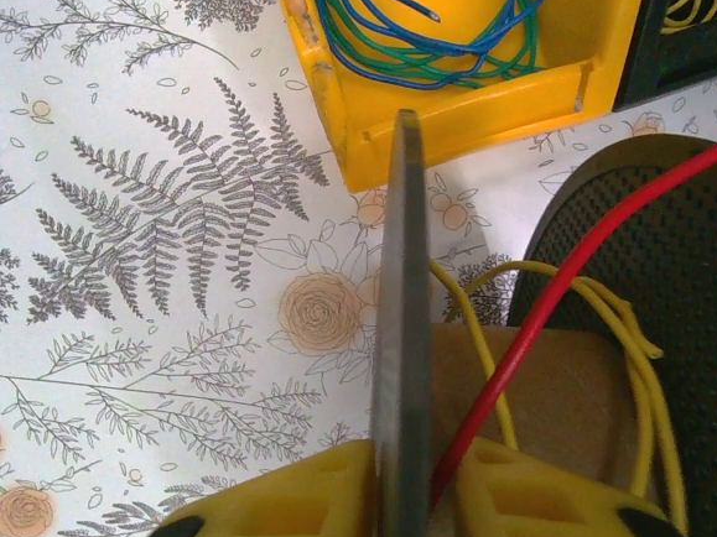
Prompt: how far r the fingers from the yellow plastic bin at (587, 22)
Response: 18.0cm, roughly.

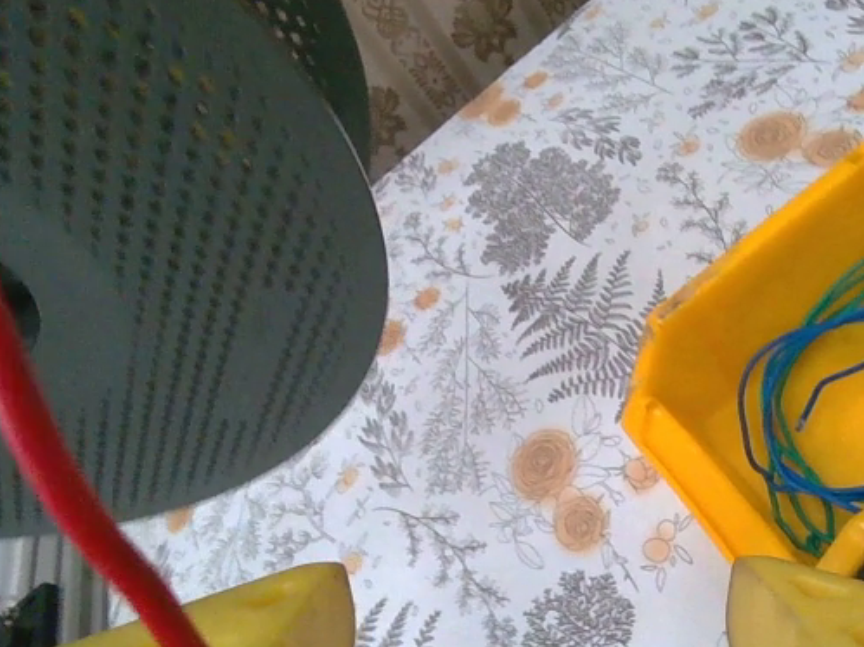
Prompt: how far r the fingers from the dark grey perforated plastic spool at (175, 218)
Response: 9.4cm, roughly.

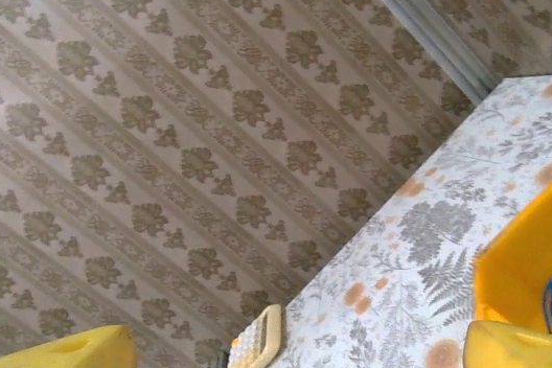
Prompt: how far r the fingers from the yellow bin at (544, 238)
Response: 30.8cm, roughly.

